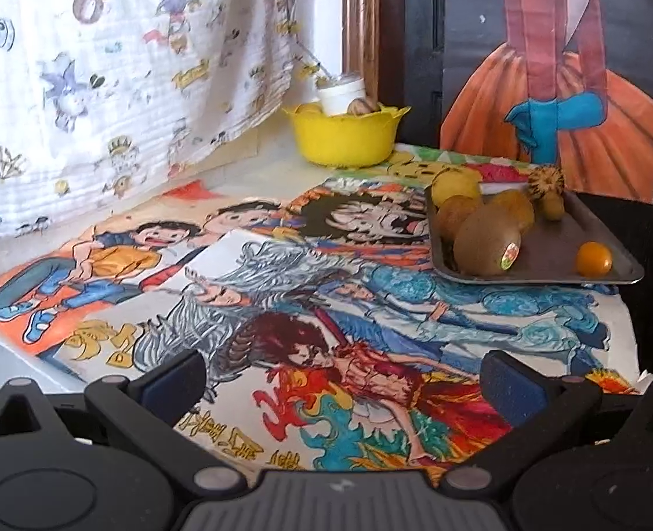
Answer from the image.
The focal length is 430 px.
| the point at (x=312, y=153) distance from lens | 70.2 cm |
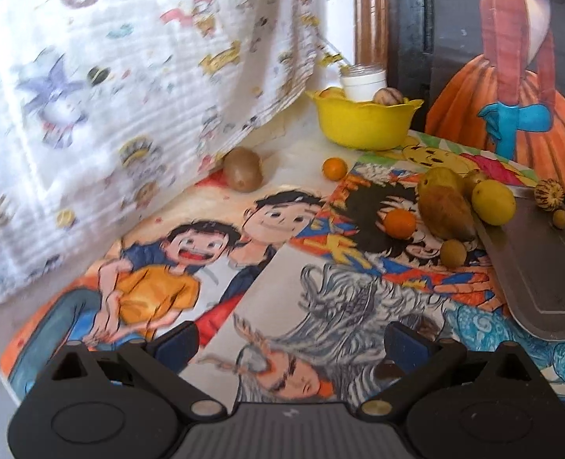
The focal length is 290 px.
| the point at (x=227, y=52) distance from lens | 26.9 cm |
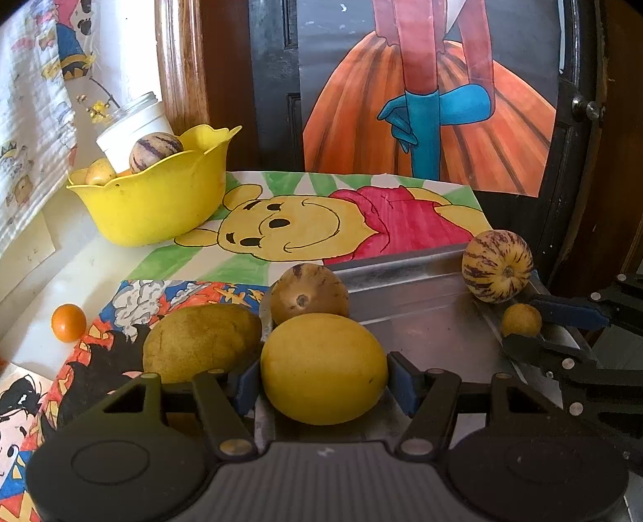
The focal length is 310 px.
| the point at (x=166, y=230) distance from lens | 29.2 cm |
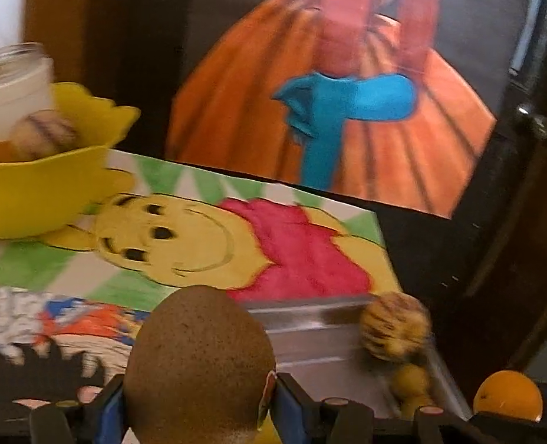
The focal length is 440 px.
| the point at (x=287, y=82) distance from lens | 70.9 cm |
